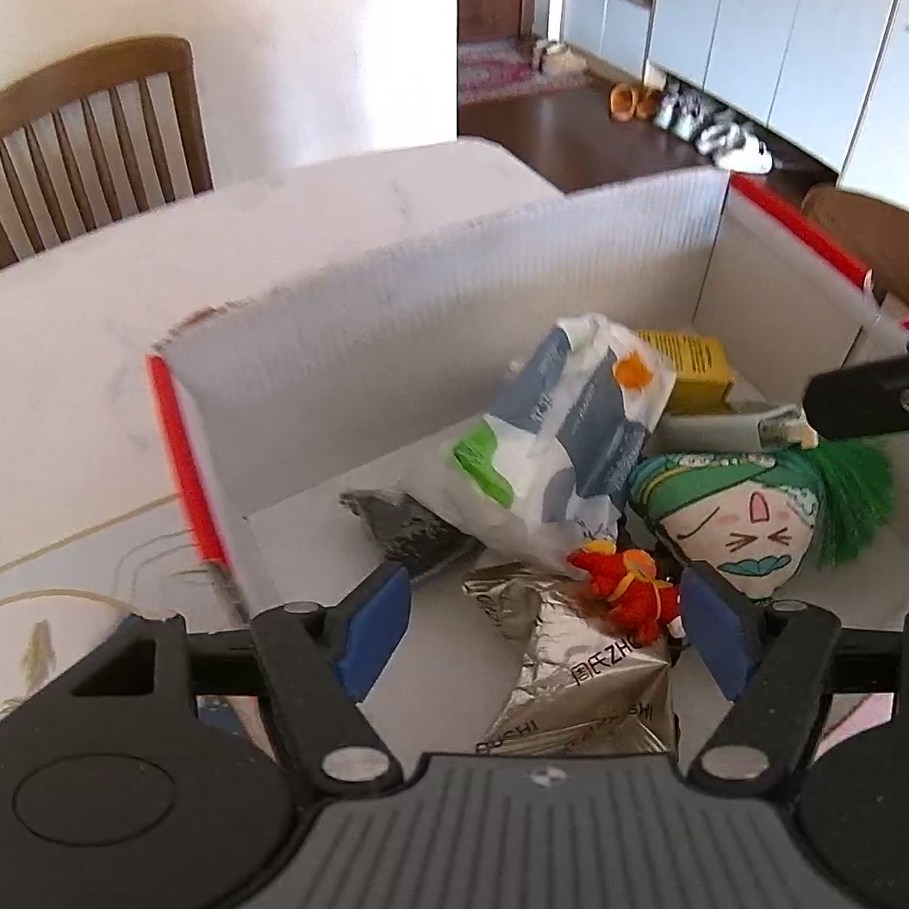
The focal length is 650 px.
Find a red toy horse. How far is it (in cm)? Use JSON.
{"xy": [627, 588], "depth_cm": 21.6}
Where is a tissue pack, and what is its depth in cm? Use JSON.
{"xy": [554, 441], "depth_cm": 22.5}
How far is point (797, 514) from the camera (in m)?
0.231
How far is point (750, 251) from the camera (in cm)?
31.4
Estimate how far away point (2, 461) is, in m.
0.284
